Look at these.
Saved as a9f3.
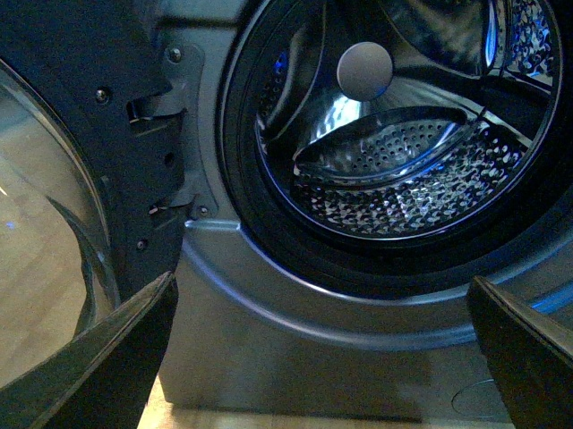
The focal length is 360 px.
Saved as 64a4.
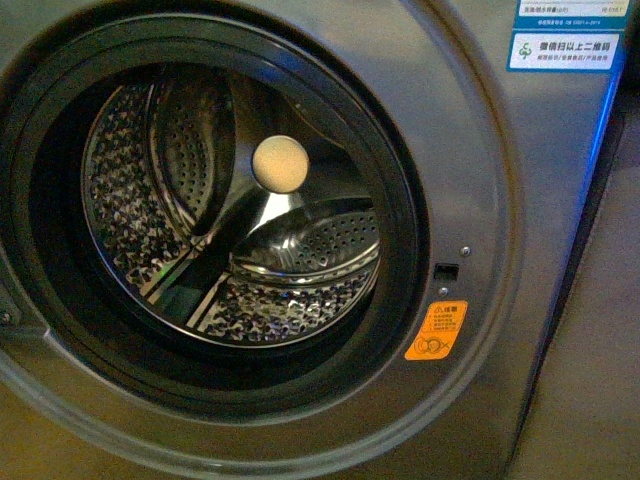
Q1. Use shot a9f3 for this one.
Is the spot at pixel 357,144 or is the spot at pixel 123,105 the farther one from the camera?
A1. the spot at pixel 357,144

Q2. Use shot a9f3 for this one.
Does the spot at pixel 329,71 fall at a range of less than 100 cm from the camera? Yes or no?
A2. yes

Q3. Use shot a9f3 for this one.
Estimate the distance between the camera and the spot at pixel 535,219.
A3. 37.5 cm

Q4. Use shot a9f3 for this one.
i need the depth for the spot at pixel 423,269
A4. 42.7 cm

